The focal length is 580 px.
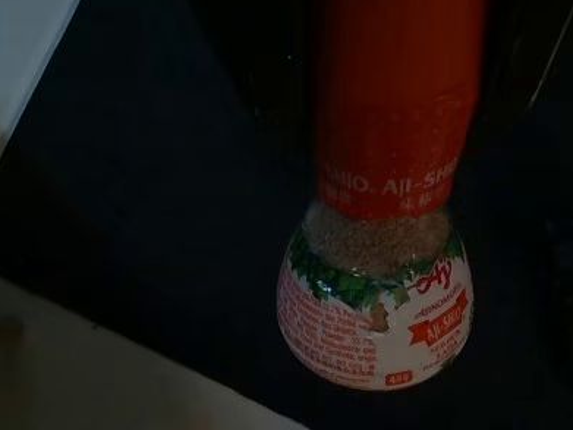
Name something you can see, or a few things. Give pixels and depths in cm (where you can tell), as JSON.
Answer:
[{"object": "black floor mat", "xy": [151, 160]}, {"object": "seasoning shaker", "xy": [383, 264], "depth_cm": 9.6}]

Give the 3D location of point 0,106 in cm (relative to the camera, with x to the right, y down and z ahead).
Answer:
(-40.3, -15.3, 85.3)

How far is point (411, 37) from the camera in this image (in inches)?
2.68

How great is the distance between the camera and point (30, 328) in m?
0.796

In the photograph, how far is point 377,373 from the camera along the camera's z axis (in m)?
0.109

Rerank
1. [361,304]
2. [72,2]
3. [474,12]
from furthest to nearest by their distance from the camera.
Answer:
[72,2] → [361,304] → [474,12]

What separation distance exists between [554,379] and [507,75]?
1.969ft

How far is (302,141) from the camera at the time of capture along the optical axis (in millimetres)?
90

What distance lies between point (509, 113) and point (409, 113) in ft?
0.052

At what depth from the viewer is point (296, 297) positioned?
110mm

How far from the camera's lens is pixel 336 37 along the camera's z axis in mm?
71

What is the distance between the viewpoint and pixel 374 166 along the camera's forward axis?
0.265 ft

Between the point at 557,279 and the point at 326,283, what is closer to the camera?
the point at 326,283

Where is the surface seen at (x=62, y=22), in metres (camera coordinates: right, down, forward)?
(-0.316, -0.272, 0.850)

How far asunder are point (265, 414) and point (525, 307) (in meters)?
0.315

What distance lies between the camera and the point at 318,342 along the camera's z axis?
110 millimetres

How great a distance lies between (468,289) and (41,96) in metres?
0.812

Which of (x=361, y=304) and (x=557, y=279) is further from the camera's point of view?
(x=557, y=279)
